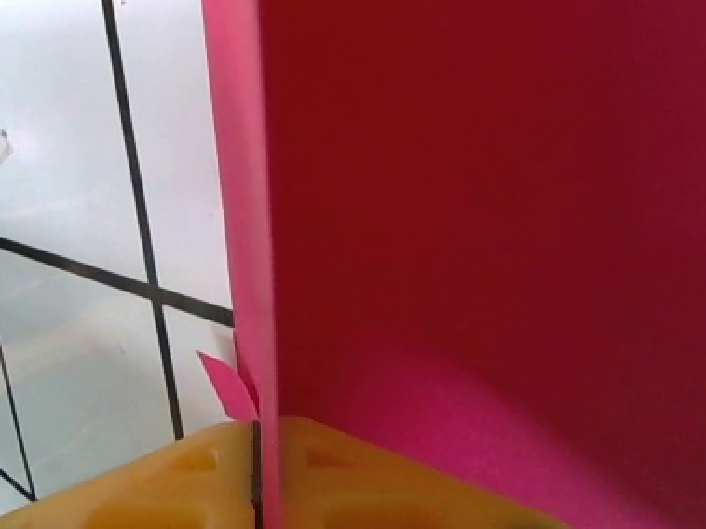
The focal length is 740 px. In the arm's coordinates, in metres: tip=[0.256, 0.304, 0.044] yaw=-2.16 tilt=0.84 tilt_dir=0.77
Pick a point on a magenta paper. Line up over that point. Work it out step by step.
Magenta paper: pixel (490, 161)
Where the gripper would land: (379, 386)
Offset right in the image ≈ 0.014 m
Offset up in the image ≈ 0.036 m
Image right, in the arm's axes = (cos(yaw), sin(yaw)) = (cos(-2.16), sin(-2.16)) = (-0.556, -0.831)
Image up, in the arm's axes = (-sin(yaw), cos(yaw)) = (0.831, -0.556)
Move = offset right × image right + offset up × image up = 0.014 × (-0.556, -0.831) + 0.036 × (0.831, -0.556) = (0.022, -0.032) m
New position = tip + move = (0.256, 0.304) + (0.022, -0.032) = (0.278, 0.272) m
Length of the move = √(0.022² + (-0.032)²) = 0.039 m
Lined up before the move (within 0.02 m)? 0.039 ≥ 0.02, so no
